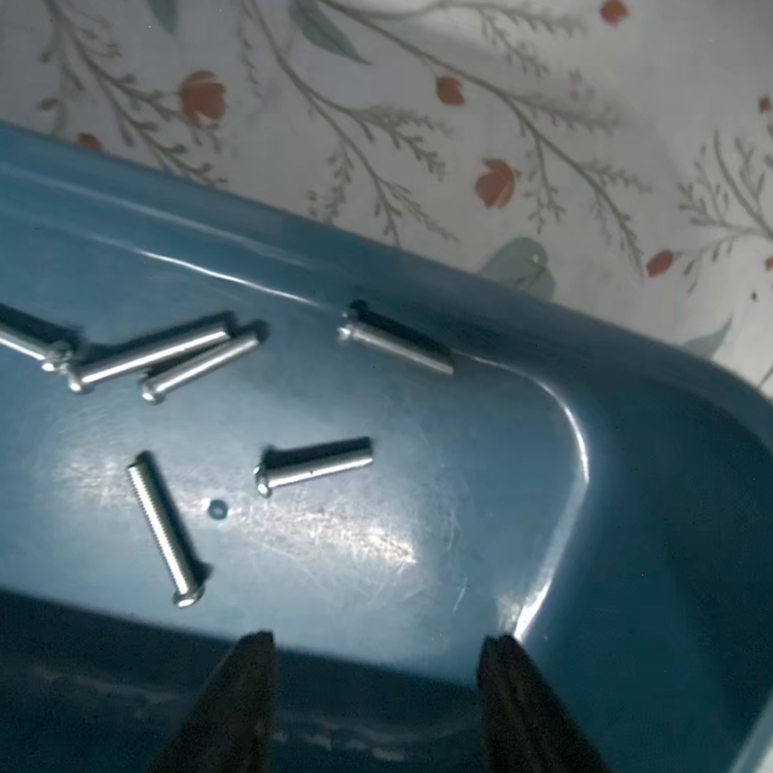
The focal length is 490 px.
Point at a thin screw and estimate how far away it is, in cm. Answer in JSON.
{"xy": [152, 500], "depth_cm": 14.7}
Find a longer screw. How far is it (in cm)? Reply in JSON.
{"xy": [138, 359], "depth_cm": 13.6}
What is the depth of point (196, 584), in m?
0.155
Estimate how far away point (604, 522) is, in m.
0.150
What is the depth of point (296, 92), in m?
0.127
